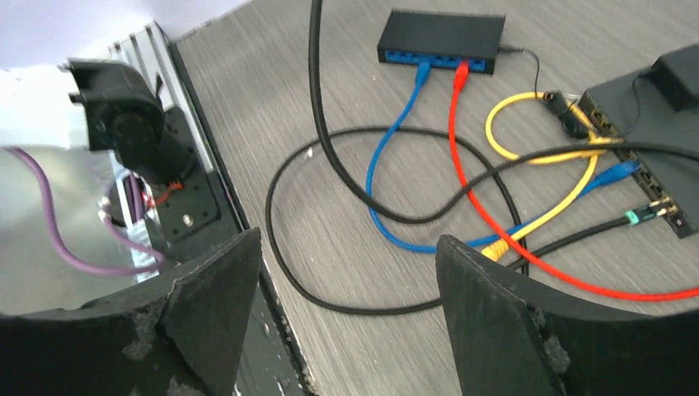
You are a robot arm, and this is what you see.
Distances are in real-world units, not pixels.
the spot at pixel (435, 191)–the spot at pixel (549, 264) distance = 124mm.
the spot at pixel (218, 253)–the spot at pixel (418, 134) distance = 325mm.
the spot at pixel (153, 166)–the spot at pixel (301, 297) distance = 214mm.
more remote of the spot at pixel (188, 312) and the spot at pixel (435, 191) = The spot at pixel (435, 191).
